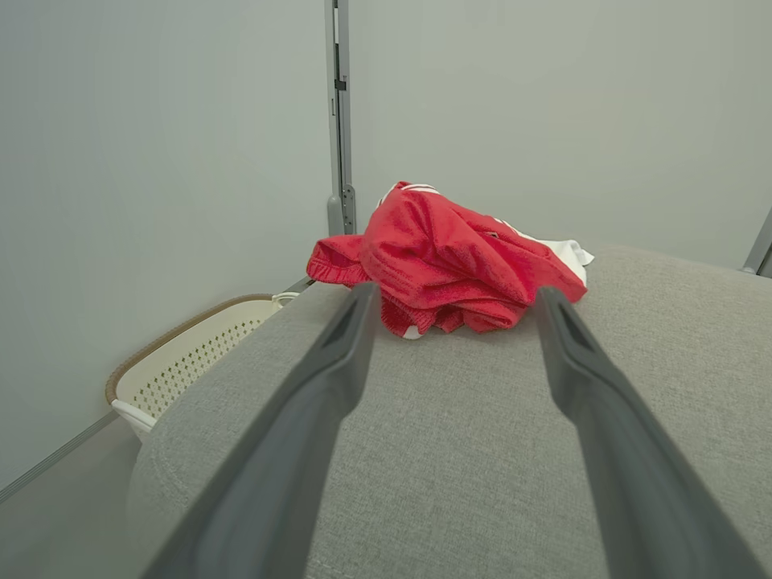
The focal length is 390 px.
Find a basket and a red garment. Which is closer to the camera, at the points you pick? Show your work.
Basket: pixel (146, 383), depth ~ 53.8 cm
Red garment: pixel (457, 270), depth ~ 31.0 cm
Depths: 31.0 < 53.8
Closer to the camera: red garment
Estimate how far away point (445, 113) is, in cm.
90.4
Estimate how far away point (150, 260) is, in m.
0.552
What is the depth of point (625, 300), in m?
0.393
